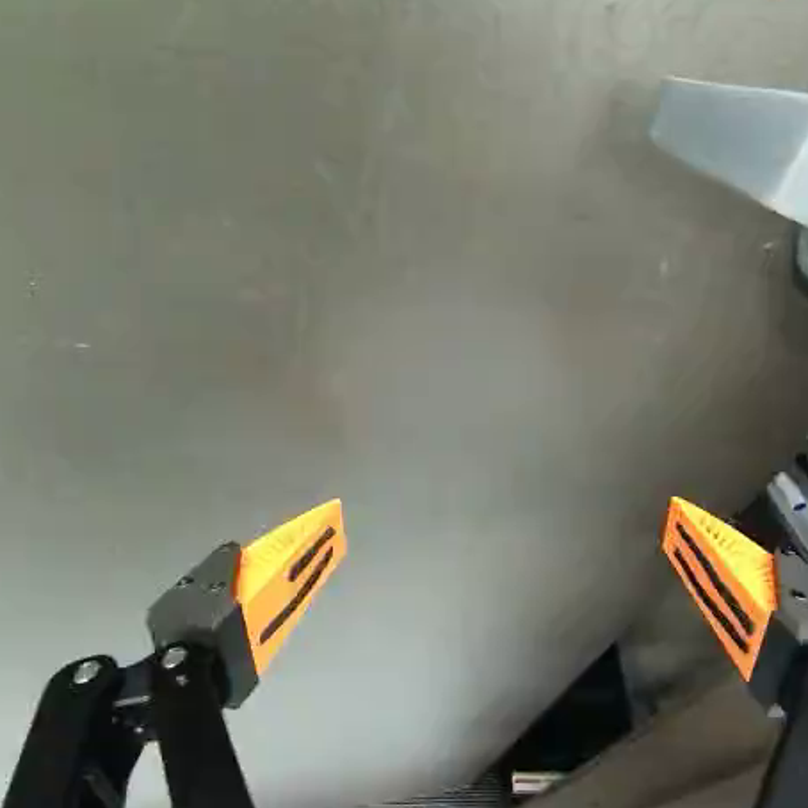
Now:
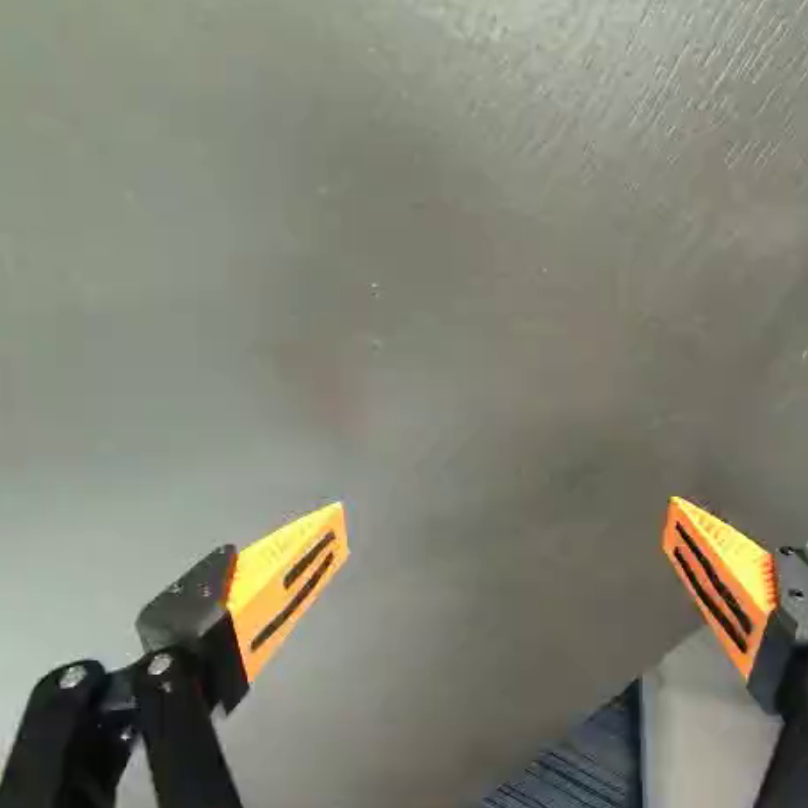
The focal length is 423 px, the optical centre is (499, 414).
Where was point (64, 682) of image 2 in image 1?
on the gripper
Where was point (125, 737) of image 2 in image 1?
on the gripper
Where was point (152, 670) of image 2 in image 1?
on the gripper
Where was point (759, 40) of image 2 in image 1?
out of view
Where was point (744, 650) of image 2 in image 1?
on the gripper
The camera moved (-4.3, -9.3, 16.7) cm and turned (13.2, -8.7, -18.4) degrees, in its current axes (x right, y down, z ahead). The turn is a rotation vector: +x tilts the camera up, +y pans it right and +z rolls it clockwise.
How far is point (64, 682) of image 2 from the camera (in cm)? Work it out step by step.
Match in image 1: it moves with the camera, so can't triangulate
Estimated depth: about 9.4 cm
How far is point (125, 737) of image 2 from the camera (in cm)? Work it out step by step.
Match in image 1: it moves with the camera, so can't triangulate
Estimated depth: about 9.9 cm
